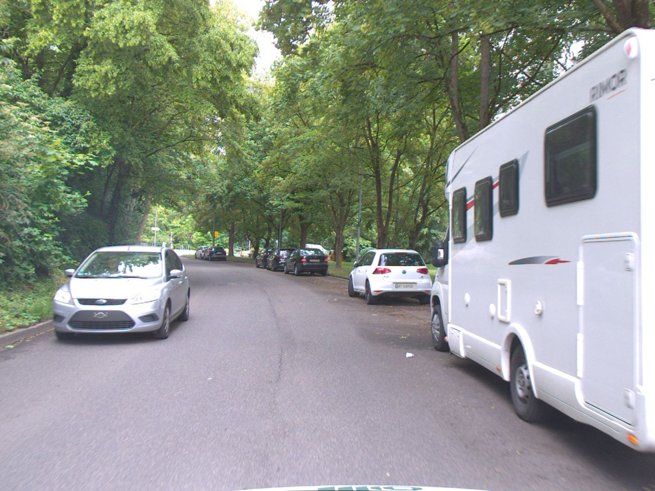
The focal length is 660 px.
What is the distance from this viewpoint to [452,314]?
859 cm

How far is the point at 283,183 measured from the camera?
3981cm

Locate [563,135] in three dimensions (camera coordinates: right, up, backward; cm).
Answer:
(179, 80, -500)

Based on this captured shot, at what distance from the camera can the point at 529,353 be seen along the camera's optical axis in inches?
237

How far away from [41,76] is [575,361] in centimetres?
1655

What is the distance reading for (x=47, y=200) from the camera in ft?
47.0

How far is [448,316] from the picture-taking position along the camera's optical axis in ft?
31.0

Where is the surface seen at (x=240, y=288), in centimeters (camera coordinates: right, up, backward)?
(-324, -151, -2460)

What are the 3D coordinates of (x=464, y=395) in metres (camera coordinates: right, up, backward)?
(1.42, -1.47, -6.79)

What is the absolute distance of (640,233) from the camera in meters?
3.95

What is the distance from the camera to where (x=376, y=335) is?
454 inches

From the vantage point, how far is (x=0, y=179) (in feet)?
42.3

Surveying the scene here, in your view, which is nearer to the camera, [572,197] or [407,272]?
[572,197]

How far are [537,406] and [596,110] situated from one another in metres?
2.49

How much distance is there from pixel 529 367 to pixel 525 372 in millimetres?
87

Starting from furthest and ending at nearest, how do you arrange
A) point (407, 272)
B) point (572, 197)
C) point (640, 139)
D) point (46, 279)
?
point (407, 272) > point (46, 279) > point (572, 197) > point (640, 139)

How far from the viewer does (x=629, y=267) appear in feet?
13.4

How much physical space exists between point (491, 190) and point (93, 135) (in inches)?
546

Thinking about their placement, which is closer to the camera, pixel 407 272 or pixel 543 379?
pixel 543 379

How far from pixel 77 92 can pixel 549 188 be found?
17457 millimetres

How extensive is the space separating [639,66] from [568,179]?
1.25 metres

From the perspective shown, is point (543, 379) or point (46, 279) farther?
point (46, 279)

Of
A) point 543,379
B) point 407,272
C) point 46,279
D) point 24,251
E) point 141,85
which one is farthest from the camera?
point 141,85
